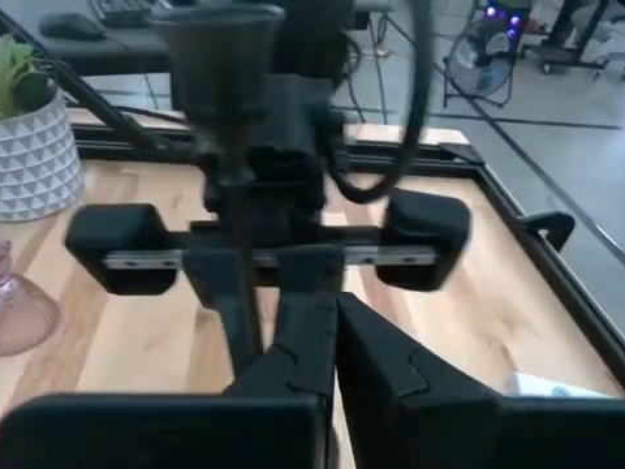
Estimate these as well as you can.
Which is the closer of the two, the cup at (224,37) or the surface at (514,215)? Closer: the cup at (224,37)
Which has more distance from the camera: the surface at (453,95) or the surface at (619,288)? The surface at (453,95), it's more distant.
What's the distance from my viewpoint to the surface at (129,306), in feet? Maybe 1.3 ft.
